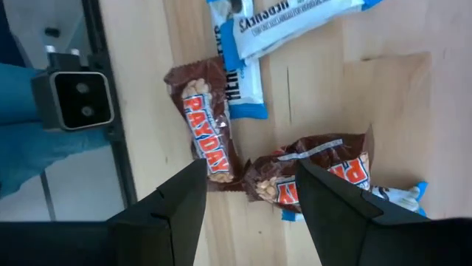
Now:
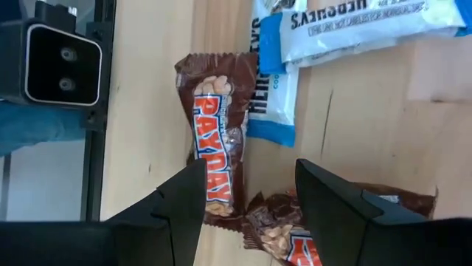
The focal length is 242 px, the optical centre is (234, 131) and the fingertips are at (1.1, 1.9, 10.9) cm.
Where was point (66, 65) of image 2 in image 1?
[83, 96]
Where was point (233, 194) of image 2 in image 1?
[230, 164]
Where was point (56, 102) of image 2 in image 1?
[84, 126]
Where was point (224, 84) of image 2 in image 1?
[203, 85]
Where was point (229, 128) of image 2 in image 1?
[216, 116]
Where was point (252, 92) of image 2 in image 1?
[226, 85]
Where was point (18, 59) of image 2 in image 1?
[51, 102]
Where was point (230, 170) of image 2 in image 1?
[223, 147]
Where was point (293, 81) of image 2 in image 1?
[256, 69]
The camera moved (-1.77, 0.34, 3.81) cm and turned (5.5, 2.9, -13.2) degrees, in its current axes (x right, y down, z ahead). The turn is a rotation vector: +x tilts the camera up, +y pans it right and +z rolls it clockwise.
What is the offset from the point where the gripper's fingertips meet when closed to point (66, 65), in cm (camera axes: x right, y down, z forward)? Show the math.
Same point in image 1: (83, 96)
Lens distortion: small
With the camera's turn undone = (83, 96) rotated by (-5.5, -2.9, 13.2) degrees = (78, 83)
Parallax in y = 83 - 65 = 18 px
Pixels from centre = 83 - 131 = -48 px
Depth = (focal length · move down - pixels from centre · move ahead) / parallax = (242 · 0.34 - (-48) · 3.81) / 18 = (82.28 - (-182.88)) / 18 = 265.16 / 18 = 14.7 cm
Right of the camera ≈ -10.4 cm
Down from the camera ≈ -4.0 cm
From the fingertips = (right, down, depth) - fingertips = (-10.4, -4.0, 14.7) - (1.1, 1.9, 10.9) = (-11.5, -5.9, 3.8) cm
Between the fingers? no
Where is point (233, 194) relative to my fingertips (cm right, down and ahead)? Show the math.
Same point in image 1: (230, 164)
Lens distortion: small
With the camera's turn undone = (230, 164) rotated by (-5.5, -2.9, 13.2) degrees = (207, 185)
Parallax in x = 207 - 233 = -26 px
Pixels from centre = 207 - 234 = -27 px
Depth = (focal length · move right - pixels from centre · move ahead) / parallax = (242 · (-1.77) - (-27) · 3.81) / (-26) = (-428.34 - (-102.87)) / (-26) = -325.47 / (-26) = 12.5 cm
Right of the camera = (x - centre x) · depth / focal length = (233 - 234) · 12.5 / 242 = -0.1 cm
Down from the camera = (y - centre y) · depth / focal length = (194 - 131) · 12.5 / 242 = 3.3 cm
From the fingertips = (right, down, depth) - fingertips = (-0.1, 3.3, 12.5) - (1.1, 1.9, 10.9) = (-1.2, 1.4, 1.6) cm
Between the fingers? no
